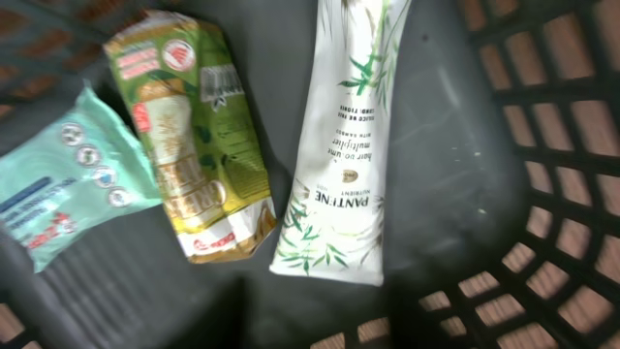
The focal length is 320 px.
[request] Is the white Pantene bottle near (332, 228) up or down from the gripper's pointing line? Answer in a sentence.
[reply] For pointing at the white Pantene bottle near (332, 228), the required vertical shift in the tool frame is down.
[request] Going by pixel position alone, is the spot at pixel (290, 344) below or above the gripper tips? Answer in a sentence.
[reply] The spot at pixel (290, 344) appears below the gripper tips in the photo.
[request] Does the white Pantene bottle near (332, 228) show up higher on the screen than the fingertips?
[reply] Yes.
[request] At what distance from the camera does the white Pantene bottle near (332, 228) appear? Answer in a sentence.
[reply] The photo places the white Pantene bottle near (332, 228) at a depth of 18.8 cm.
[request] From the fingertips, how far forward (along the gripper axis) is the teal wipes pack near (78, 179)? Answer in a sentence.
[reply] Ignoring sideways offset, the teal wipes pack near (78, 179) is ahead of the fingertips along the gripper's pointing direction by 10.1 cm.
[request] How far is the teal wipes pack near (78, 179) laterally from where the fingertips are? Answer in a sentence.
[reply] The lateral offset of the teal wipes pack near (78, 179) from the gripper fingertips is 14.4 cm left.
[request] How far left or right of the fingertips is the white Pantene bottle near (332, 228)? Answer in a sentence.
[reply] The lateral shift required before the jaws line up with the white Pantene bottle near (332, 228) is 1.3 cm right.
